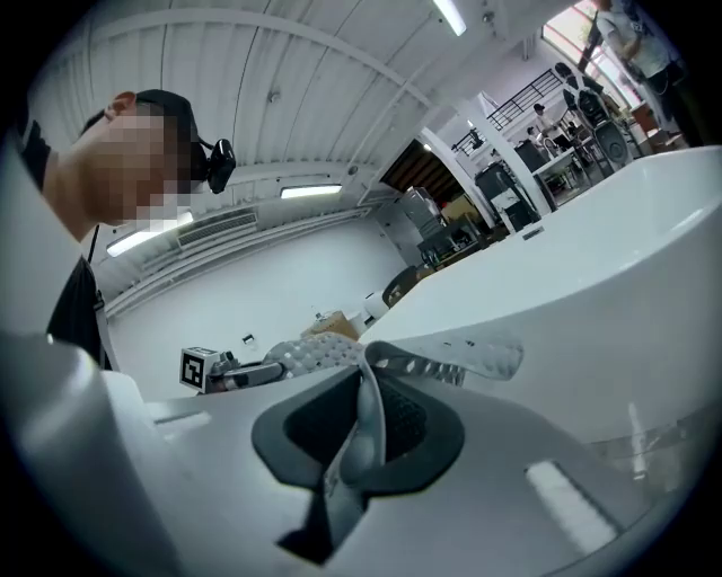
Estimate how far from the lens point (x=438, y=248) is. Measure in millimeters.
approx. 3146 mm
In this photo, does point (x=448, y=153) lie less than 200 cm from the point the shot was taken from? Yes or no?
no
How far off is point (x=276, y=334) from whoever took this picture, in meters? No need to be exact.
approx. 2.82 m
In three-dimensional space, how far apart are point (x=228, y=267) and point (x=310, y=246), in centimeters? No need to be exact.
approx. 175 cm
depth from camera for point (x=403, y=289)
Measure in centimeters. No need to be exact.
approx. 173 cm
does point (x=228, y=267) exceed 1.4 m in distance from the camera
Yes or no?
yes
